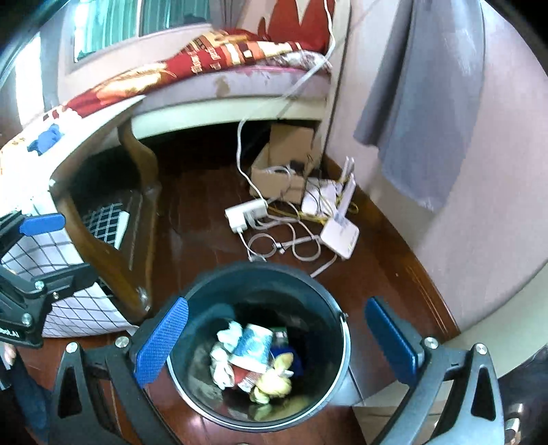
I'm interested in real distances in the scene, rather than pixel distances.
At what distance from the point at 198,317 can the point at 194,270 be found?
284mm

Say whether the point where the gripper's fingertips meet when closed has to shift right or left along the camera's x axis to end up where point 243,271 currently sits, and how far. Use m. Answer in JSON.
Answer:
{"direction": "left", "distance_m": 0.050}

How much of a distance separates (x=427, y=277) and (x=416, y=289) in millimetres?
55

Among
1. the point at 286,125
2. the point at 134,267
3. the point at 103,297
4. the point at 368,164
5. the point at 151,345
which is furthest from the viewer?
the point at 286,125

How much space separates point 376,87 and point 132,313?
742 mm

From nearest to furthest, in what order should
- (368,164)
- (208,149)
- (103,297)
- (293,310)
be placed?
(103,297), (293,310), (368,164), (208,149)

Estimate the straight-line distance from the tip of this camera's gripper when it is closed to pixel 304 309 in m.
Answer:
0.23

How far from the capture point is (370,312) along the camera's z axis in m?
0.10

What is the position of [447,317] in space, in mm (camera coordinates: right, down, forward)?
(506, 242, 429)

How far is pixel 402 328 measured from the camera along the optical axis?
2.86 inches

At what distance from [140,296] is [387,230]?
760 millimetres

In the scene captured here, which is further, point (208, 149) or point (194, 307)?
point (208, 149)

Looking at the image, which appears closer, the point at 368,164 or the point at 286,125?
the point at 368,164

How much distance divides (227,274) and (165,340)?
224 millimetres

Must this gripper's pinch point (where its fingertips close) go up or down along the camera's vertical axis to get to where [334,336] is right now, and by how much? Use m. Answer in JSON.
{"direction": "down", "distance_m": 0.106}

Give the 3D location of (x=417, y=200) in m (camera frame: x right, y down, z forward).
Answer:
(0.274, -0.069, 0.338)

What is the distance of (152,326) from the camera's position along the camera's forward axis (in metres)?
0.07

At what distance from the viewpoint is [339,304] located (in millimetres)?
533

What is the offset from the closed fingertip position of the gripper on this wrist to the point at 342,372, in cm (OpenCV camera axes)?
(8.0, 13.2, 8.0)

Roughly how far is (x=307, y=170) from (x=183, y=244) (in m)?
0.50

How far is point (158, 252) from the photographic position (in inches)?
23.69

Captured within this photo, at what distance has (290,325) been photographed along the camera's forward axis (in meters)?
0.40

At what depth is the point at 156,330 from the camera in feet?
0.24

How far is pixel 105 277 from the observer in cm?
26.5

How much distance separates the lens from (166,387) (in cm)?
34.7

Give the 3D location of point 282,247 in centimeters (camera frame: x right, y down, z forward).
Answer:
(2.1, 3.5, 64.6)

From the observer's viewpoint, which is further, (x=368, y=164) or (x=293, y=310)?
(x=368, y=164)
